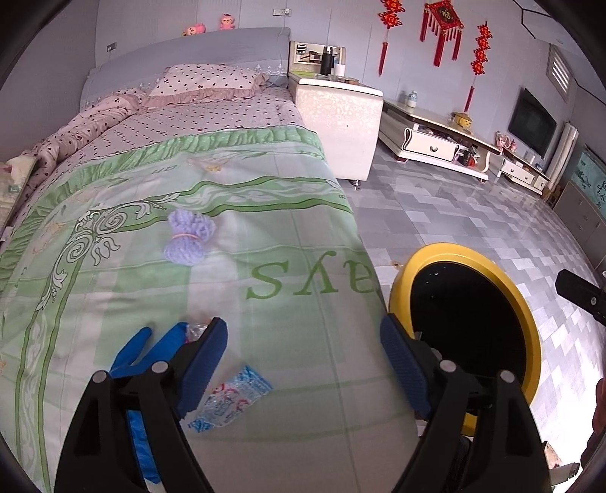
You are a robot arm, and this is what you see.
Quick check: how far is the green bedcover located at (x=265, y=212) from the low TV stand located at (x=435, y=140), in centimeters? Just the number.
198.7
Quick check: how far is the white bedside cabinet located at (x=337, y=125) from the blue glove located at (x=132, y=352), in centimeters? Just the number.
122.3
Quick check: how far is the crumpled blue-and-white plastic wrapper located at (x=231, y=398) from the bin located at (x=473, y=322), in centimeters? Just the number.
38.4
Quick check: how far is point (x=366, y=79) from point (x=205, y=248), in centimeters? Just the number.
237.2
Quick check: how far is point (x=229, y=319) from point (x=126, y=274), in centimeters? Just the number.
17.7
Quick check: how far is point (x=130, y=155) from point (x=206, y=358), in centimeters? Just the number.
77.9
